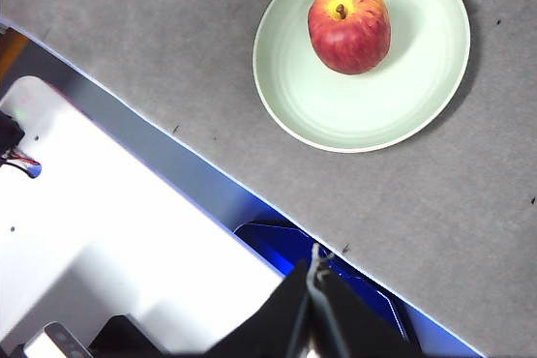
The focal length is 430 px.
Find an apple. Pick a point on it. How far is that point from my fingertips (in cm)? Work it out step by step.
Where the fingertips would meet: at (313, 271), depth ≈ 13.4 cm
Apple: at (349, 29), depth ≈ 35.1 cm
Ahead = object depth − fingertip depth = 35.1 − 13.4 = 21.7 cm
Right of the fingertips ≈ 2.9 cm
Down from the fingertips ≈ -15.3 cm
Total distance = √(ahead² + right² + down²) = √(21.7² + 2.9² + (-15.3)²) = 26.7 cm
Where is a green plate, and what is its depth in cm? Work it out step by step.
Location: (367, 111)
Edge pixels: (253, 54), (467, 54)
Apparent size = 467 − 253 = 214 px
True size ≈ 19.6 cm
Distance from the camera = focal length × true size ÷ apparent size = 430 × 19.6 ÷ 214 = 39.4 cm
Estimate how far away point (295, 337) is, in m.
0.092
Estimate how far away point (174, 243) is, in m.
0.432
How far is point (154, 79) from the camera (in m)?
0.473
